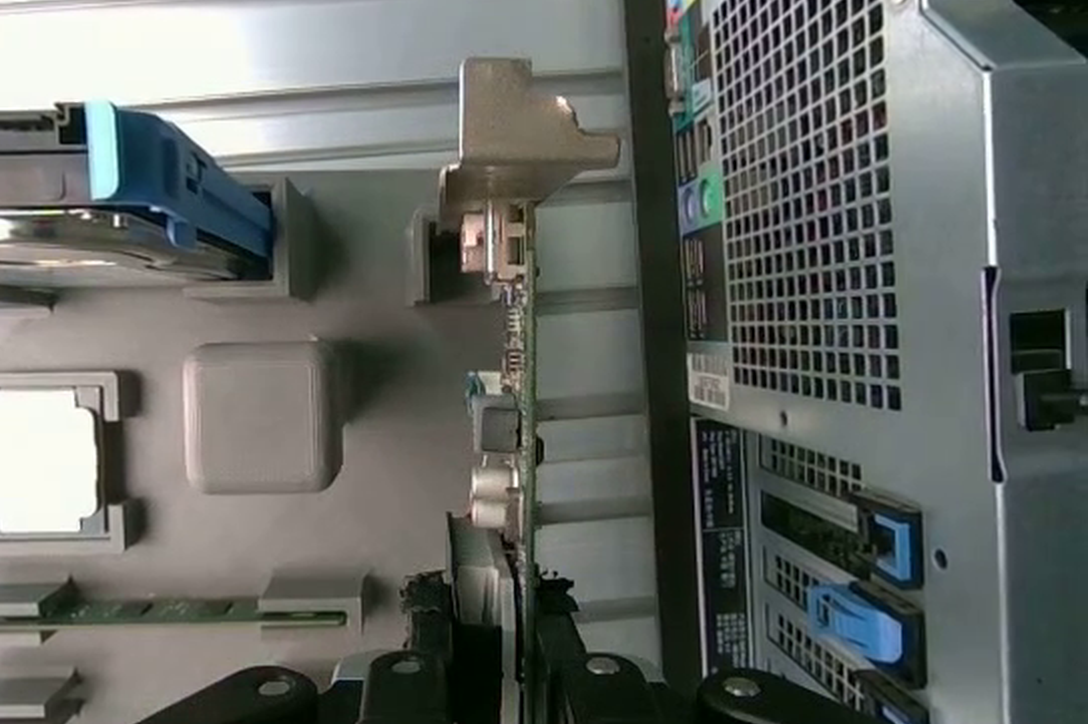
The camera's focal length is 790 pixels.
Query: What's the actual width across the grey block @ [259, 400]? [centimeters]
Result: 3.0cm
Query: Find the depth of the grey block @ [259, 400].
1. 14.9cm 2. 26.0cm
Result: 1
